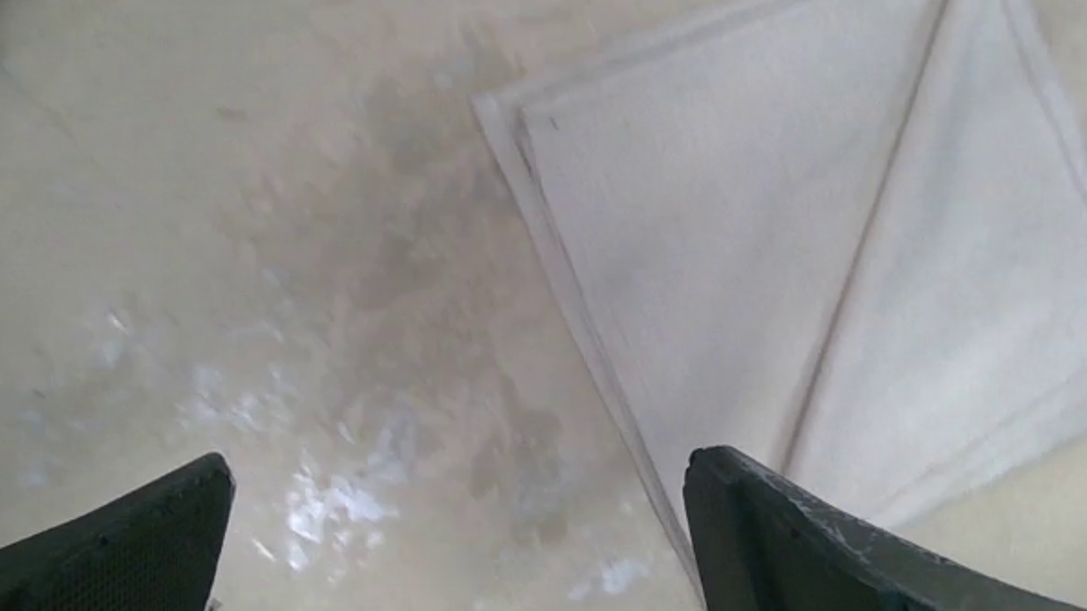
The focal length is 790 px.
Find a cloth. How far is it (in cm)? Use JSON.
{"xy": [846, 280], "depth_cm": 36.1}
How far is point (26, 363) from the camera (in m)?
0.310
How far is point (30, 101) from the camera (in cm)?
31.2
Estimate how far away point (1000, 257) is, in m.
0.368
